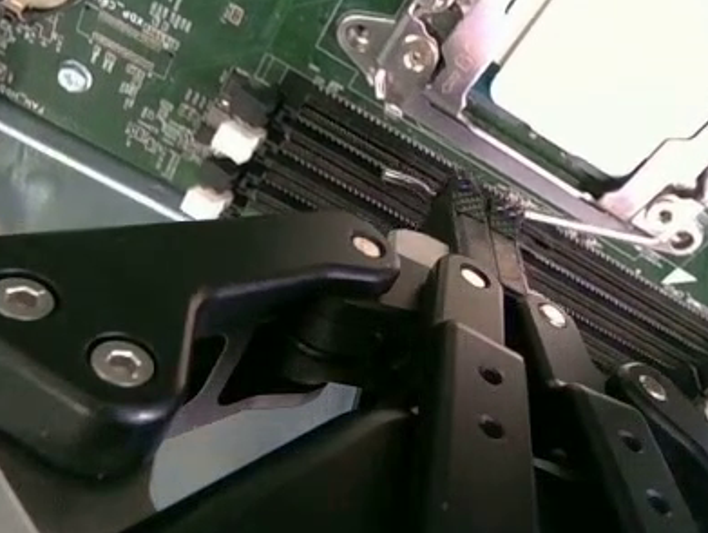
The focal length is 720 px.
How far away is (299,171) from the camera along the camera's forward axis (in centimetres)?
17.7

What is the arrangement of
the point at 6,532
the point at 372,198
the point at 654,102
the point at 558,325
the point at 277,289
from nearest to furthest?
1. the point at 6,532
2. the point at 277,289
3. the point at 558,325
4. the point at 654,102
5. the point at 372,198

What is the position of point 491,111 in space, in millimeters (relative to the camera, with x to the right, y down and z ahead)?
(31, -34, 158)

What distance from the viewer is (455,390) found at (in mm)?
84

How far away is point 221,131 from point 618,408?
0.334 ft

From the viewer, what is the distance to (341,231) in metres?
0.114

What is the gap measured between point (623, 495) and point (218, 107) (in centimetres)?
13.0

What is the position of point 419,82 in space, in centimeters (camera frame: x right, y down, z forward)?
(1.4, -4.0, 15.7)

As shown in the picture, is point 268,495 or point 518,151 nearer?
point 268,495

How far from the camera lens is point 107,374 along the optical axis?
7.1 cm

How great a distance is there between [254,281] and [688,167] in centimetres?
11.1

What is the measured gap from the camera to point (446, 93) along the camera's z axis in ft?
0.509

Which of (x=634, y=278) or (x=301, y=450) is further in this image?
(x=634, y=278)

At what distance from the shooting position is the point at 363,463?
78 mm

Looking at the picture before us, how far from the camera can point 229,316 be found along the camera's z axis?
0.305ft

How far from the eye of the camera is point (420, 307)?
113mm

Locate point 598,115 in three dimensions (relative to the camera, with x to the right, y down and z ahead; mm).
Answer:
(53, -33, 151)

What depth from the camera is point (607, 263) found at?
182 mm

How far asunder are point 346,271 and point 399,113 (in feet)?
0.223

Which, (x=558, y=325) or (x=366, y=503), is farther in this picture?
(x=558, y=325)

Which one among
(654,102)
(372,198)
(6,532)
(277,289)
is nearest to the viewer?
(6,532)

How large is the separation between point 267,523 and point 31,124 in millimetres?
149

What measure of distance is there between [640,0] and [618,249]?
68 millimetres
